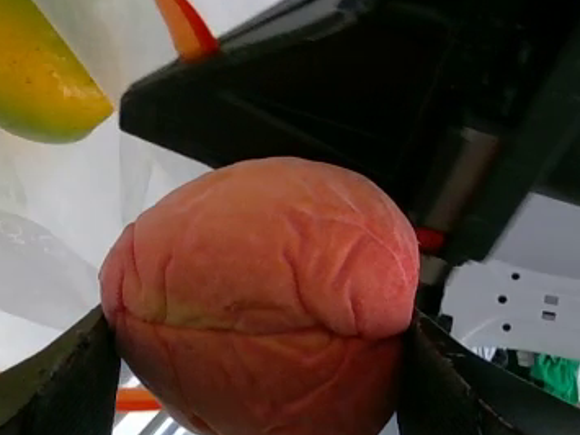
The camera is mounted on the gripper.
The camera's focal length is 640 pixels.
Measure the straight-line distance from the peach @ 260,273 to the surface at 399,336. In cm, please. Roughly is fine. Answer: Around 3 cm.
How far does the camera sit from the peach @ 260,273? In cm, please. Roughly is fine. Answer: Around 11 cm.
Depth of the surface at 399,336 from the viewer? In cm, please. Roughly is fine. Answer: Around 12 cm.
How far does the camera sit from the surface at 539,105? In cm, please. Roughly is fine. Answer: Around 14 cm.
